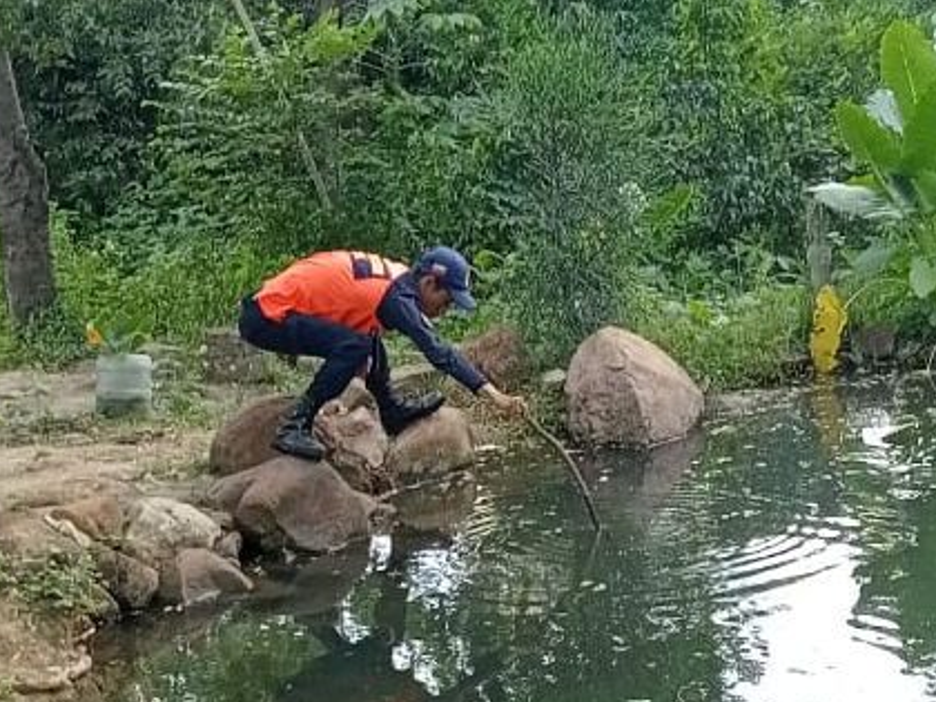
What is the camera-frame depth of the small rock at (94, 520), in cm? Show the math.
Edge pixels: (49, 513), (130, 513)
Actual span parallel to the image plane ≈ 32.3 cm
Span in the image = 130 - 49 = 81 px
Focal length ≈ 1660 px
Distance = focal length * actual span / span in the image = 1660 * 32.3 / 81 = 662.0 cm
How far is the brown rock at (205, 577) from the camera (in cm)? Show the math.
Edge pixels: (159, 581), (251, 581)
Actual span parallel to the image plane ≈ 37.5 cm
Span in the image = 251 - 159 = 92 px
Distance = focal length * actual span / span in the image = 1660 * 37.5 / 92 = 676.6 cm
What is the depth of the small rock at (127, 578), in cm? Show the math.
Edge pixels: (126, 552), (126, 611)
Actual span parallel to the image plane ≈ 23.3 cm
Span in the image = 611 - 552 = 59 px
Distance = focal length * actual span / span in the image = 1660 * 23.3 / 59 = 655.6 cm
